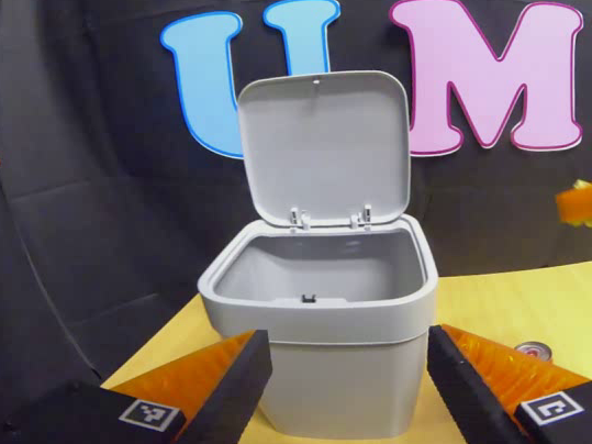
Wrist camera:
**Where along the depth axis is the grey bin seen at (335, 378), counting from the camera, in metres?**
It's roughly 0.289m from the lens.

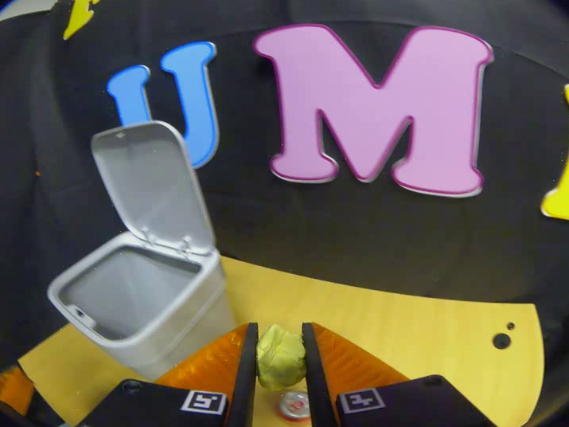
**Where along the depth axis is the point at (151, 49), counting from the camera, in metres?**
It's roughly 0.368m from the lens.

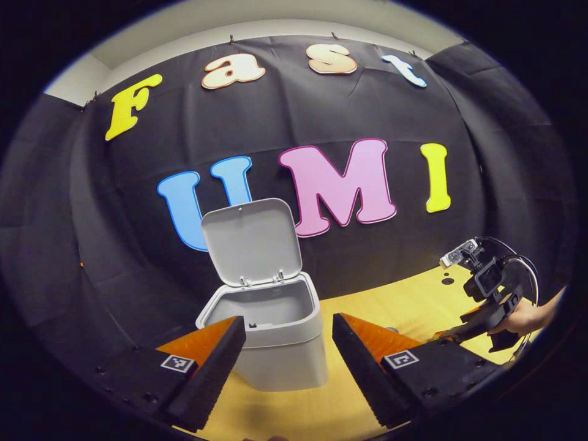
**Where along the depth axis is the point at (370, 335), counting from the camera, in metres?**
It's roughly 0.094m from the lens.

